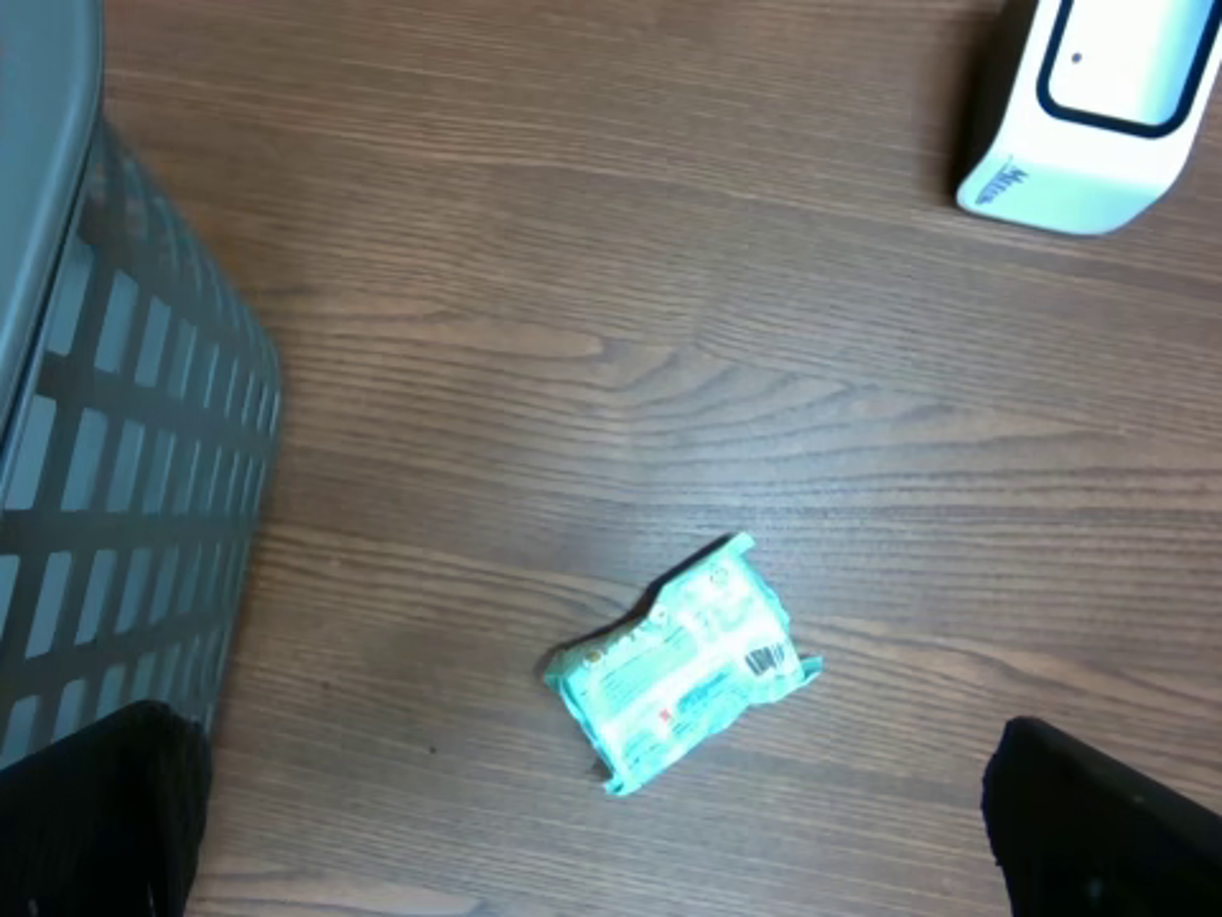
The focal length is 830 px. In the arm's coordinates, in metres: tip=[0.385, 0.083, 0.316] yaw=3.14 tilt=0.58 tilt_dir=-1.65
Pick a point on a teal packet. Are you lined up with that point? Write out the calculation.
Teal packet: at (655, 683)
Going straight down, the gripper lands at: (557, 604)
Error right in the picture ≈ 0.046 m
Error up in the picture ≈ -0.035 m
Picture right, in the arm's axes = (cos(yaw), sin(yaw)) = (cos(3.14), sin(3.14)) = (-1.000, 0.002)
Picture up, in the arm's axes = (-sin(yaw), cos(yaw)) = (-0.002, -1.000)
Move = error right × picture right + error up × picture up = 0.046 × (-1.000, 0.002) + (-0.035) × (-0.002, -1.000) = (-0.046, 0.035) m
Target = tip + move = (0.385, 0.083) + (-0.046, 0.035) = (0.339, 0.118) m
Length of the move = √((-0.046)² + 0.035²) = 0.058 m
Lined up (within 0.02 m)? 0.058 ≥ 0.02, so no
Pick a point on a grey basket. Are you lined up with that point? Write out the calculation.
Grey basket: at (29, 360)
Going straight down, the gripper lands at: (557, 604)
Error right in the picture ≈ -0.099 m
Error up in the picture ≈ 0.057 m
Picture right, in the arm's axes = (cos(yaw), sin(yaw)) = (cos(3.14), sin(3.14)) = (-1.000, 0.002)
Picture up, in the arm's axes = (-sin(yaw), cos(yaw)) = (-0.002, -1.000)
Move = error right × picture right + error up × picture up = -0.099 × (-1.000, 0.002) + 0.057 × (-0.002, -1.000) = (0.099, -0.057) m
Target = tip + move = (0.385, 0.083) + (0.099, -0.057) = (0.484, 0.026) m
Length of the move = √(0.099² + (-0.057)²) = 0.114 m
Lined up (within 0.02 m)? 0.114 ≥ 0.02, so no
